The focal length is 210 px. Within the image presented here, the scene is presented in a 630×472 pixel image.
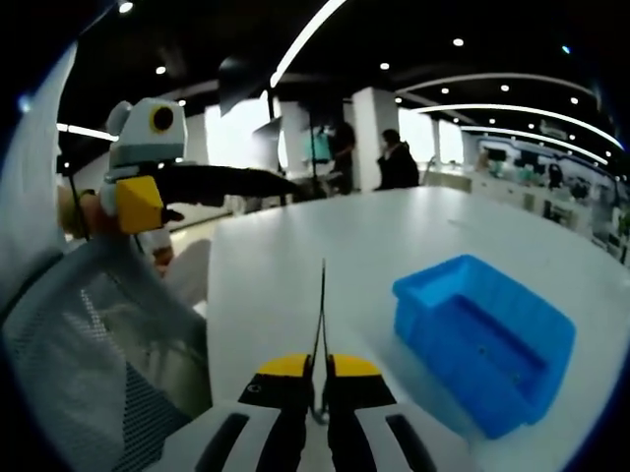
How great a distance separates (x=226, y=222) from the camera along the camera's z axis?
64.1 centimetres

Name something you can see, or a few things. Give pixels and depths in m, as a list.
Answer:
- table (286, 256): 0.365 m
- tweezers (322, 306): 0.231 m

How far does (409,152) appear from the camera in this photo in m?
1.60

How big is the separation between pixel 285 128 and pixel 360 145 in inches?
62.45

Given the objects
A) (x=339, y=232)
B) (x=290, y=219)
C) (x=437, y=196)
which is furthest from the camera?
(x=437, y=196)

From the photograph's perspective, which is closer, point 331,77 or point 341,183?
point 341,183

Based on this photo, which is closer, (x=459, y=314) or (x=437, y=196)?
(x=459, y=314)

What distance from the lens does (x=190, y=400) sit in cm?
12.6

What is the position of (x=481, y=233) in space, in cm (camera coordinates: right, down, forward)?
(39.6, -4.6, 38.7)

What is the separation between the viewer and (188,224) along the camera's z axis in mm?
3595

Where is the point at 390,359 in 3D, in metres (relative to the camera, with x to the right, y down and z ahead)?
(0.064, 0.094, 0.158)

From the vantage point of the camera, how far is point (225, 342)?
0.19 meters

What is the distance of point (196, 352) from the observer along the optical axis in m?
0.18

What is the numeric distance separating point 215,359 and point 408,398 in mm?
176

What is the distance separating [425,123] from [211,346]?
6052mm

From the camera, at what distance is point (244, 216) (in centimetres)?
68.0

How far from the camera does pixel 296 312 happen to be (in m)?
0.23

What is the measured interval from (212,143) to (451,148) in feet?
19.97
